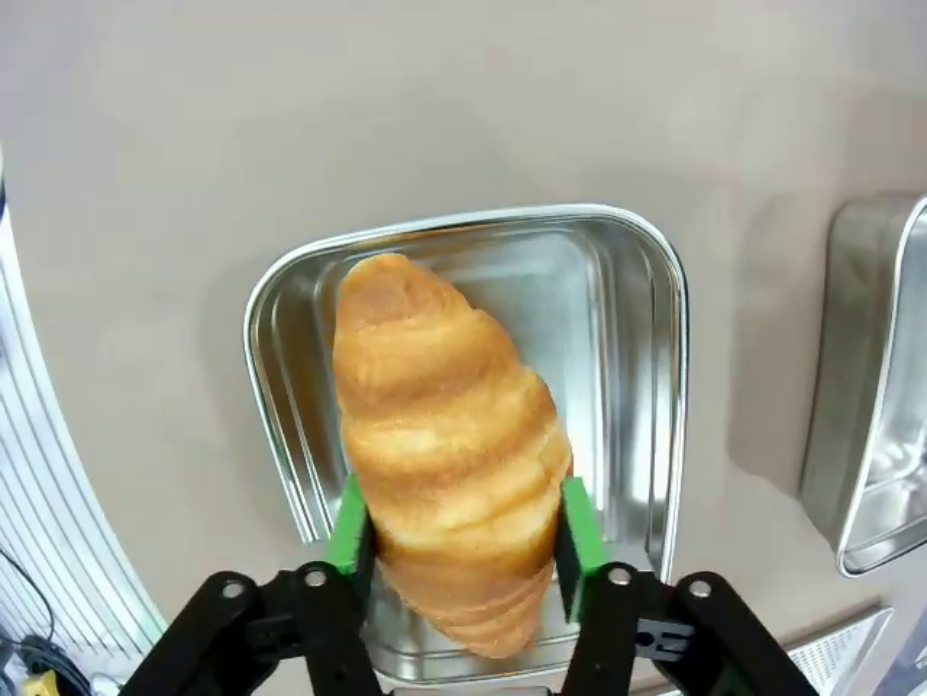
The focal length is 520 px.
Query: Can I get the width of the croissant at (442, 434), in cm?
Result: Roughly 5.2 cm.
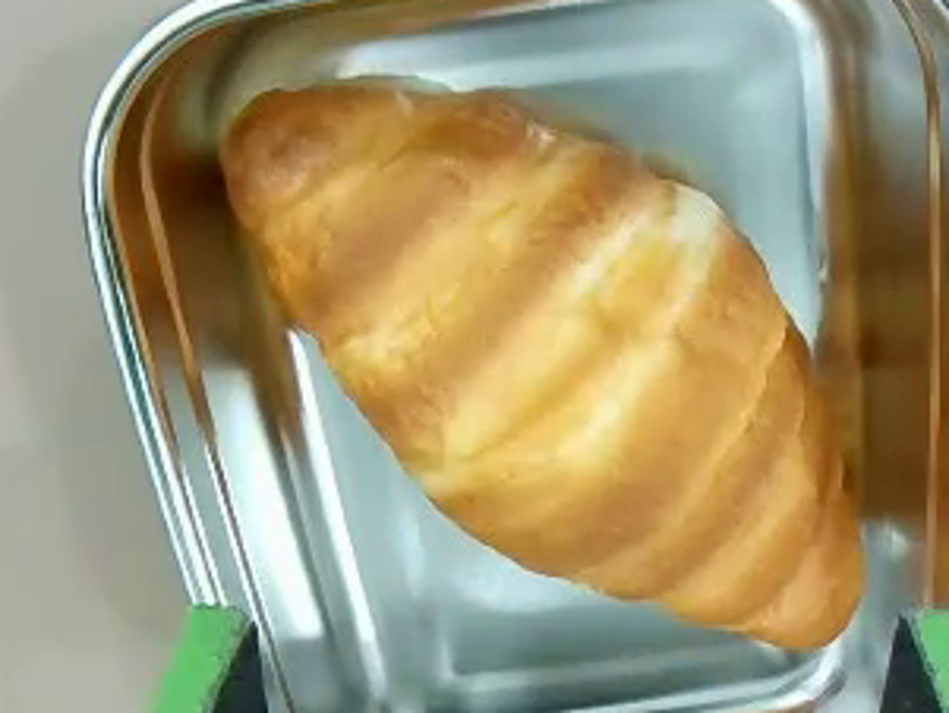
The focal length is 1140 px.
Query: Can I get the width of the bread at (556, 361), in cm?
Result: Roughly 6.6 cm.
